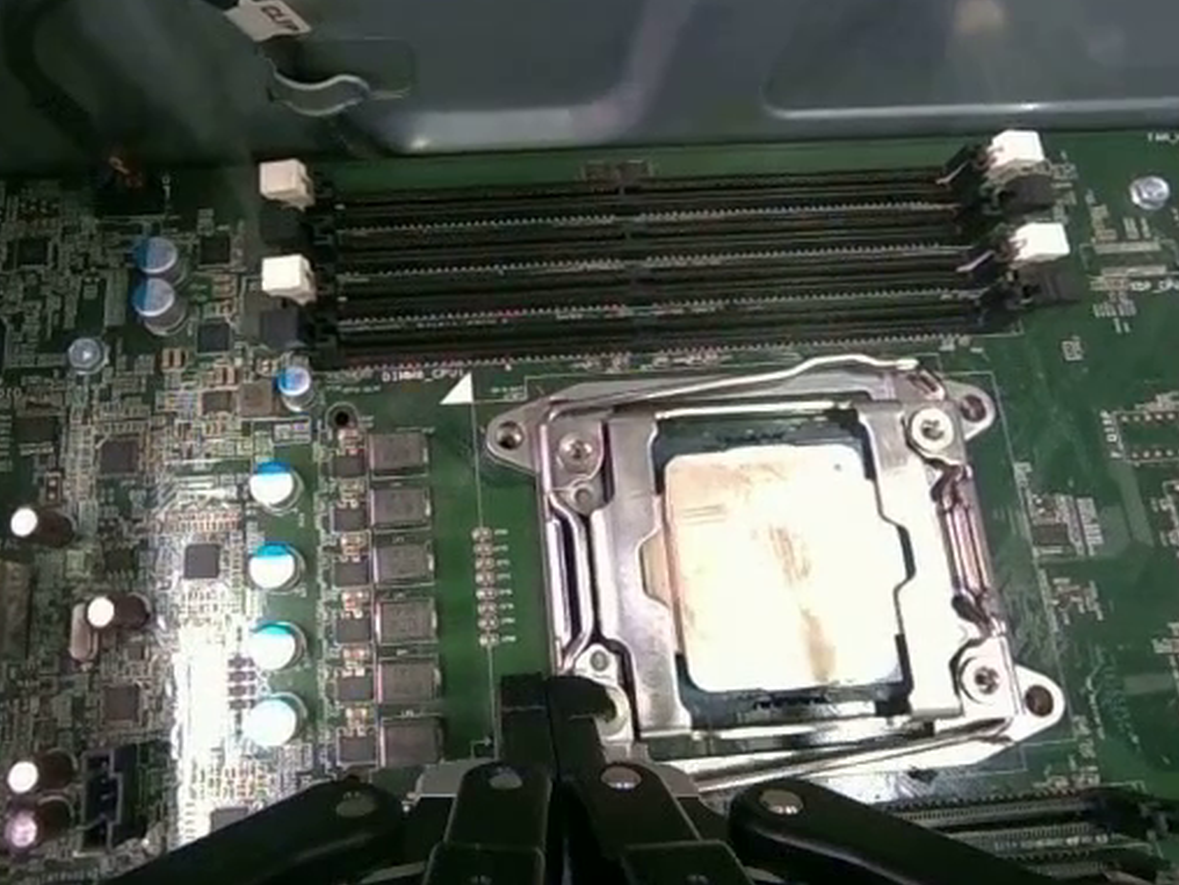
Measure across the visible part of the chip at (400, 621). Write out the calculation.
Actual size ≈ 1.0 cm
Edge pixels: (377, 621), (435, 621)
Apparent size = 435 − 377 = 58 px
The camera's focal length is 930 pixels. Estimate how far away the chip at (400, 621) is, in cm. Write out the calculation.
Depth = focal length × actual size ÷ apparent size = 930 × 1.0 ÷ 58 = 16.0 cm
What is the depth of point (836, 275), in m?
0.191
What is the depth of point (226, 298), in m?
0.187
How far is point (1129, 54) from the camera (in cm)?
18.4
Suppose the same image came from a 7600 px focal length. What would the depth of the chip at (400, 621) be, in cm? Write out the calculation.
Depth = focal length × actual size ÷ apparent size = 7600 × 1.0 ÷ 58 = 131.0 cm
